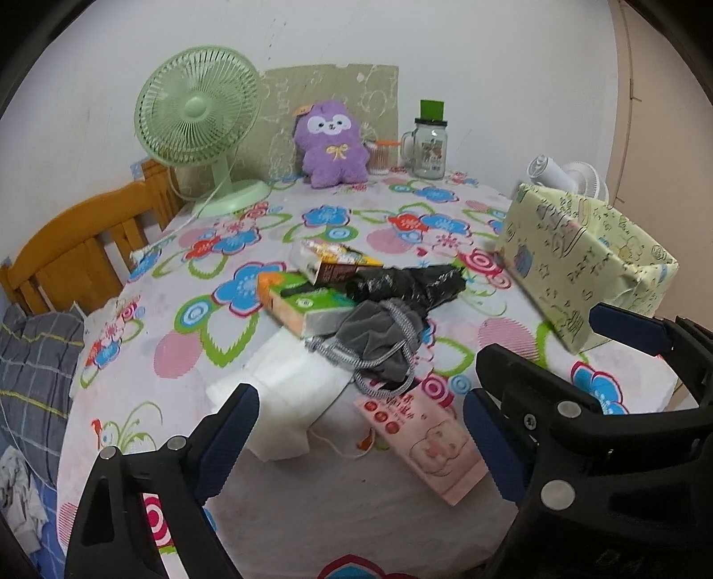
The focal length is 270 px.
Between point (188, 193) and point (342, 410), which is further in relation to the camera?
point (188, 193)

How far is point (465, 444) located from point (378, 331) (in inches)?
3.61

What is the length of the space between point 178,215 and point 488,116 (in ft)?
2.819

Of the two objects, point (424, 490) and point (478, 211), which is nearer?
point (424, 490)

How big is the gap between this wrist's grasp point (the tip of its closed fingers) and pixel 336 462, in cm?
6.0

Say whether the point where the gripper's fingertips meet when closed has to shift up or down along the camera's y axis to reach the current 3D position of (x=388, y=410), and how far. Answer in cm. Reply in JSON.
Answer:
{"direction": "down", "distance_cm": 2.8}

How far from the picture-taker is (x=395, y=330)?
0.590 feet

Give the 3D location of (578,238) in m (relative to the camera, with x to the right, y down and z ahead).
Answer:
(0.178, -0.059, 0.165)

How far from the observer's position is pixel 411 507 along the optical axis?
12.4cm

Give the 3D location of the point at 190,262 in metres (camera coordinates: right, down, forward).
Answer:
(-0.230, -0.065, 0.318)

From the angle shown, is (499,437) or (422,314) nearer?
(499,437)

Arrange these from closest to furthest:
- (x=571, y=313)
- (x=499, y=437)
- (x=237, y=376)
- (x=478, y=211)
1. (x=499, y=437)
2. (x=237, y=376)
3. (x=571, y=313)
4. (x=478, y=211)

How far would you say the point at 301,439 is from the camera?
0.144m

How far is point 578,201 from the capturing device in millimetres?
244

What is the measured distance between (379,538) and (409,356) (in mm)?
116

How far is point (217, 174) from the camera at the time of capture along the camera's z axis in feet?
1.449

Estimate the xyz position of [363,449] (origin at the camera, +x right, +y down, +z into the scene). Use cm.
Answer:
(0.2, 8.4, 15.3)

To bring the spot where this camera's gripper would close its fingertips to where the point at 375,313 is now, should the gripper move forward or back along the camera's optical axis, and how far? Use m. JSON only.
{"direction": "forward", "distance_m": 0.062}

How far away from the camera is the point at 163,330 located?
0.750ft

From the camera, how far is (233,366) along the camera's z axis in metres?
0.200

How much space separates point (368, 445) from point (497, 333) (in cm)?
14.6

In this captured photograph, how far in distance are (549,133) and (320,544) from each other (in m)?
1.150

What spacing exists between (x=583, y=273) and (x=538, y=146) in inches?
33.84

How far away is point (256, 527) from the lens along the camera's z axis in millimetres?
113

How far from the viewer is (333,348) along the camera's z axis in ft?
0.579

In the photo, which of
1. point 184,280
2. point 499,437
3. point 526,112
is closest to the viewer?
point 499,437

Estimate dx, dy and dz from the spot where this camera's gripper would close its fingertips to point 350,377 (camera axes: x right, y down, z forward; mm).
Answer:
(-5, 8, 44)
